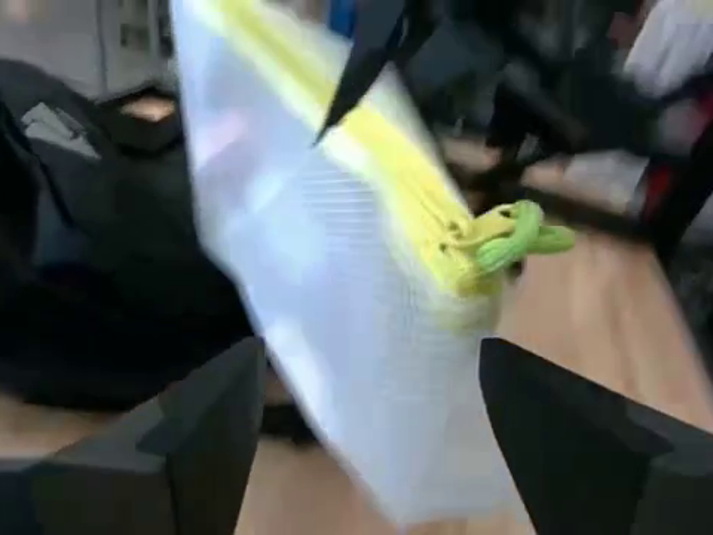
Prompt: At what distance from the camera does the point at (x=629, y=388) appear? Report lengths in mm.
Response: 401 millimetres.

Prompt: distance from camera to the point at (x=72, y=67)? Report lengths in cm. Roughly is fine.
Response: 309 centimetres.

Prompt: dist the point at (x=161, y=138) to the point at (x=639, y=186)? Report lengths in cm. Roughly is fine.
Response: 62 centimetres.

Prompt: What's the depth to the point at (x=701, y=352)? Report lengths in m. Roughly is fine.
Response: 0.46 metres.

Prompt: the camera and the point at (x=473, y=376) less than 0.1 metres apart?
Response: Nope.

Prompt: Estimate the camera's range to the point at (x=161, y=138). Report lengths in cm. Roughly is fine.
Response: 46 centimetres.

